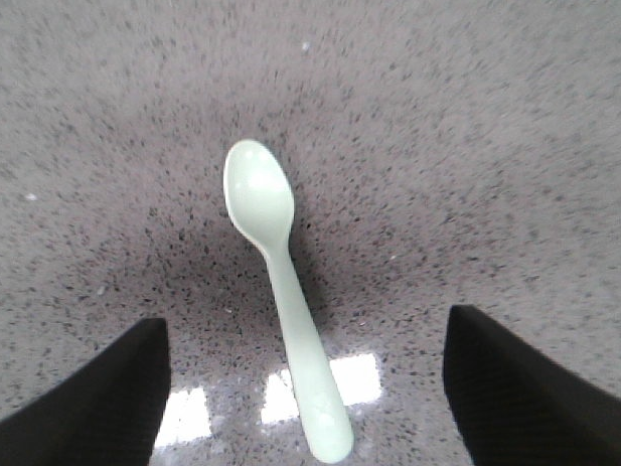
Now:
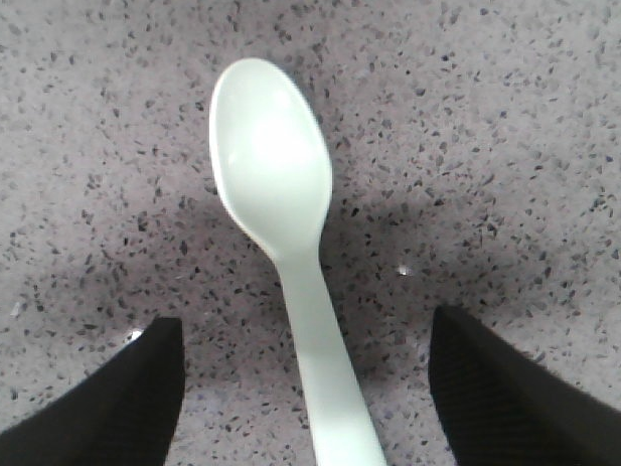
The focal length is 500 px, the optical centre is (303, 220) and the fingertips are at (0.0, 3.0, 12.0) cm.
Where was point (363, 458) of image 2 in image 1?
[321, 376]
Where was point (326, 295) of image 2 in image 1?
[294, 273]
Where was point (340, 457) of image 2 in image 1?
[306, 376]
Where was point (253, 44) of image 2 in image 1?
[246, 134]
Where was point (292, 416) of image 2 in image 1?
[275, 355]
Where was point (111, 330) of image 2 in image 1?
[161, 302]
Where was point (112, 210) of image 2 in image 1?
[163, 228]
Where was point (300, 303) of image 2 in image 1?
[278, 278]
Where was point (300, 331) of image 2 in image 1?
[279, 294]
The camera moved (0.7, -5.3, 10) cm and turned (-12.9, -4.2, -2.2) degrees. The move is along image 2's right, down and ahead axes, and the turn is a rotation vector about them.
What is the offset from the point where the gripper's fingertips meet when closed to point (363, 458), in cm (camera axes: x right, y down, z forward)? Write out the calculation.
Match in image 1: (321, 376)
Lens distortion: small
With the camera's turn undone = (321, 376) rotated by (12.9, 4.2, 2.2) degrees = (353, 260)
Disparity in y = 260 - 458 = -198 px
Pixels from centre = 260 - 220 = 40 px
Depth = (focal length · move down - pixels from centre · move ahead) / disparity = (500 · (-5.3) - 40 · 10) / (-198) = (-2650 - 400) / (-198) = -3050 / (-198) = 15.4 cm
Right of the camera = (x - centre x) · depth / focal length = (363 - 303) · 15.4 / 500 = 1.8 cm
Down from the camera = (y - centre y) · depth / focal length = (458 - 220) · 15.4 / 500 = 7.3 cm
Offset = (right, down, depth) - fingertips = (1.8, 7.3, 15.4) - (0.0, 3.0, 12.0) = (1.8, 4.3, 3.4) cm
Between the fingers? no
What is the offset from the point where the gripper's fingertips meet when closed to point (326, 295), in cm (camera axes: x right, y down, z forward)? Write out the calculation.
Match in image 1: (294, 273)
Lens distortion: small
With the camera's turn undone = (294, 273) rotated by (12.9, 4.2, 2.2) degrees = (331, 160)
Disparity in y = 160 - 295 = -135 px
Pixels from centre = 160 - 220 = -60 px
Depth = (focal length · move down - pixels from centre · move ahead) / disparity = (500 · (-5.3) - (-60) · 10) / (-135) = (-2650 - (-600)) / (-135) = -2050 / (-135) = 15.2 cm
Right of the camera = (x - centre x) · depth / focal length = (326 - 303) · 15.2 / 500 = 0.7 cm
Down from the camera = (y - centre y) · depth / focal length = (295 - 220) · 15.2 / 500 = 2.3 cm
Offset = (right, down, depth) - fingertips = (0.7, 2.3, 15.2) - (0.0, 3.0, 12.0) = (0.7, -0.7, 3.2) cm
Between the fingers? no
